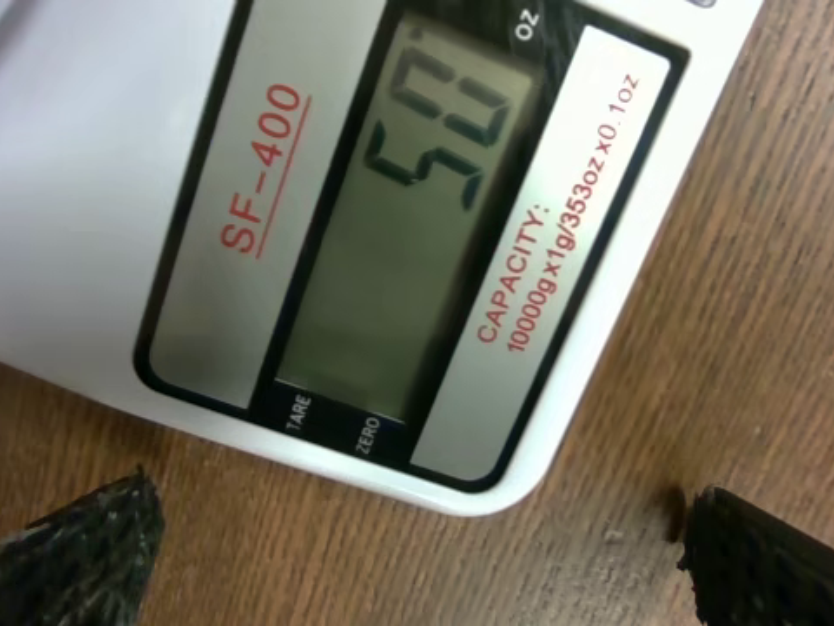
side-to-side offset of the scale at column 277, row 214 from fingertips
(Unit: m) Should be 0.02 m to the left.
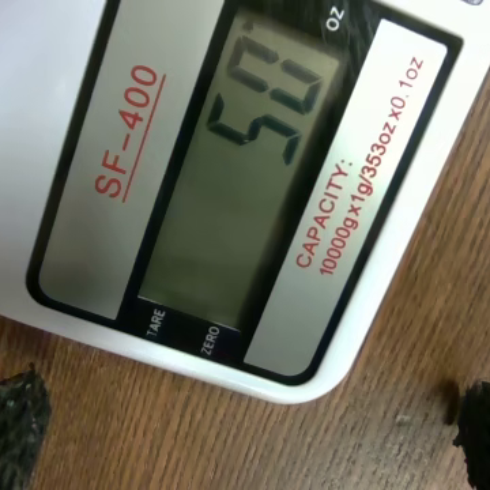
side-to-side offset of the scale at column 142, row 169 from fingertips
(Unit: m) Should be 0.02 m to the left.
